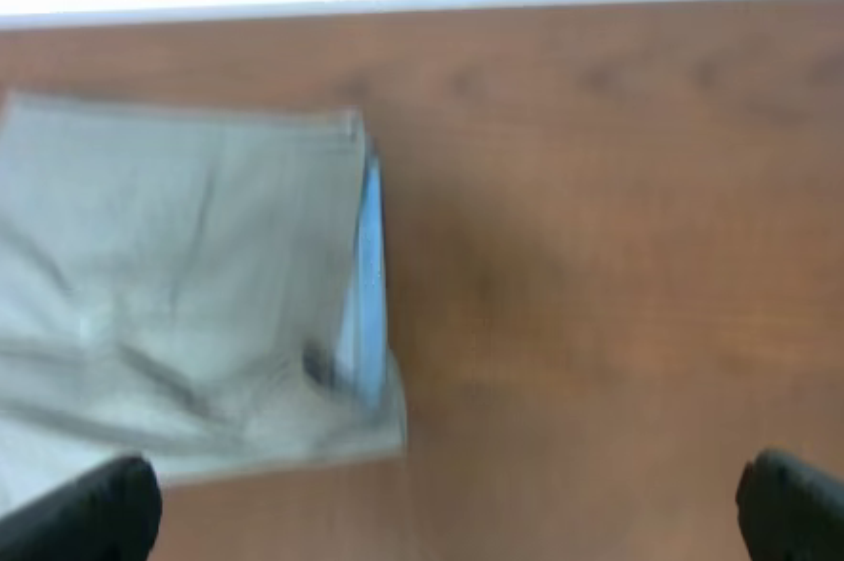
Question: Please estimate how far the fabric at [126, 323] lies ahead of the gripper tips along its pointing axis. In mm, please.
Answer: 255

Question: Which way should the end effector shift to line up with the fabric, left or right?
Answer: left

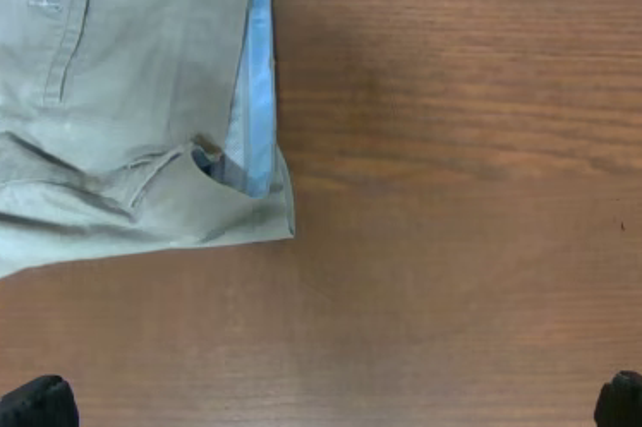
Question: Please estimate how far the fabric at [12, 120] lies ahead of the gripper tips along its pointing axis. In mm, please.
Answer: 260

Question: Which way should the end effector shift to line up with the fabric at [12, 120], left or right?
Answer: left

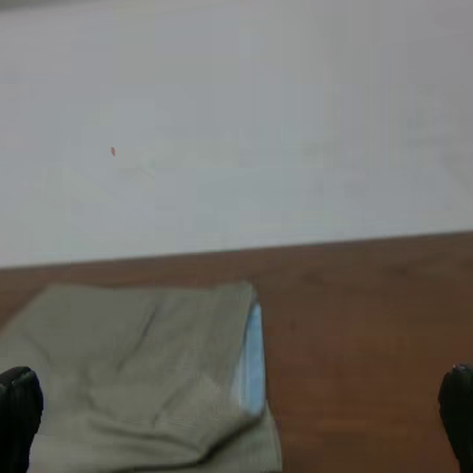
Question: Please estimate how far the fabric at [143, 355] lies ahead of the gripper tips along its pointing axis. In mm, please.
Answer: 241

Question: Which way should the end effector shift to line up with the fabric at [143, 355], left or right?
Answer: left

